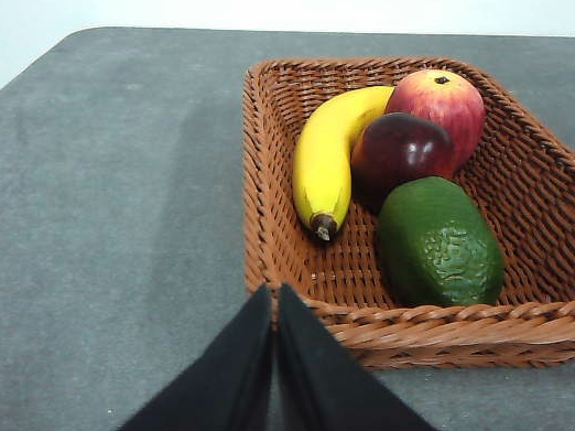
Suppose the picture is spun 180°: on which side of the avocado does the yellow banana land, left or right? Format: JSON
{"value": "right"}

Sliding a ruler held flat across the picture from its top edge downward, which of the yellow banana or the avocado does the ruler reach first? Format: JSON
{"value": "the yellow banana"}

If the camera were pointing due north, would the avocado be west or east of the yellow banana? Format: JSON
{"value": "east"}

